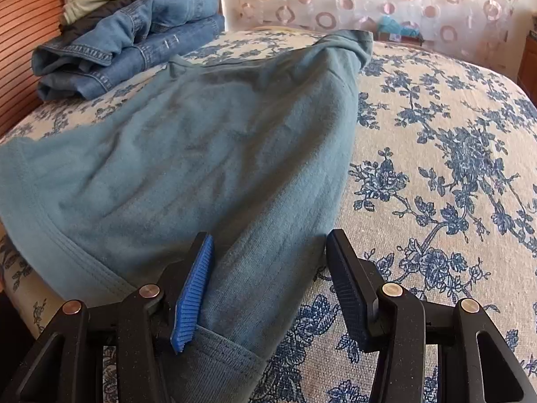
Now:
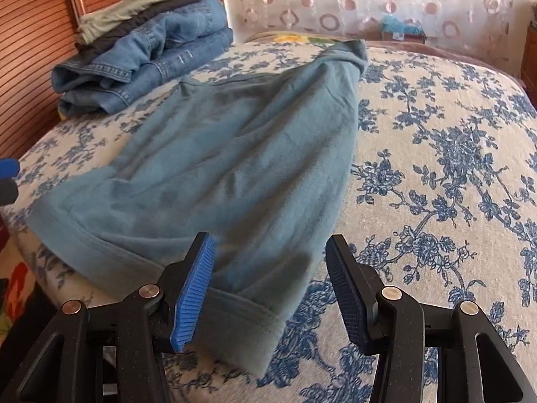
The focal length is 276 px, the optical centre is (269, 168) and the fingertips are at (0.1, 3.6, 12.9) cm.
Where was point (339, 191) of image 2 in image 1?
[337, 193]
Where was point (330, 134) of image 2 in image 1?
[331, 126]
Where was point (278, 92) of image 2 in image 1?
[273, 77]
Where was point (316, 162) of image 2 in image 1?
[317, 156]
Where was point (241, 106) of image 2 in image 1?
[232, 91]
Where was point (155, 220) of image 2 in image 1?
[128, 217]
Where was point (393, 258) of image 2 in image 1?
[396, 278]
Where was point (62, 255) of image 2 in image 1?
[23, 251]
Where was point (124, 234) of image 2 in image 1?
[92, 232]
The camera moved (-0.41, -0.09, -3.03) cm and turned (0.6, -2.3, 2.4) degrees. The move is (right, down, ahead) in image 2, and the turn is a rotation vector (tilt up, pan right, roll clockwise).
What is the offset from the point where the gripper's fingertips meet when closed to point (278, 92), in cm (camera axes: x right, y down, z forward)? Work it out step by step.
In image 1: (273, 77)
Lens distortion: small
Corrected for the turn = (273, 77) rotated by (-0.6, 2.3, -2.4) degrees = (280, 80)
Disparity in y = 80 − 92 = -12 px
Pixels from centre = 80 − 168 = -88 px
Depth = (focal length × move down − pixels from centre × move ahead) ÷ disparity = (276 × (-0.09) − (-88) × (-3.03)) ÷ (-12) = (-24.84 − 266.64) ÷ (-12) = -291.48 ÷ (-12) = 24.3 cm
Right of the camera ≈ 0.8 cm
Down from the camera ≈ -6.9 cm
From the fingertips = (right, down, depth) − fingertips = (0.8, -6.9, 24.3) − (0.1, 3.6, 12.9) = (0.7, -10.5, 11.4) cm
Would closing now pinch that exact spot? no
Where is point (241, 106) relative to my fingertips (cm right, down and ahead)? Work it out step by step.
In image 1: (232, 91)
Lens distortion: small
Corrected for the turn = (232, 91) rotated by (-0.6, 2.3, -2.4) degrees = (240, 96)
Disparity in y = 96 − 106 = -10 px
Pixels from centre = 96 − 168 = -72 px
Depth = (focal length × move down − pixels from centre × move ahead) ÷ disparity = (276 × (-0.09) − (-72) × (-3.03)) ÷ (-10) = (-24.84 − 218.16) ÷ (-10) = -243 ÷ (-10) = 24.3 cm
Right of the camera = (x − centre x) × depth ÷ focal length = (241 − 269) × 24.3 ÷ 276 = -2.5 cm
Down from the camera = (y − centre y) × depth ÷ focal length = (106 − 168) × 24.3 ÷ 276 = -5.5 cm
From the fingertips = (right, down, depth) − fingertips = (-2.5, -5.5, 24.3) − (0.1, 3.6, 12.9) = (-2.6, -9.1, 11.4) cm
Would closing now pinch that exact spot? no
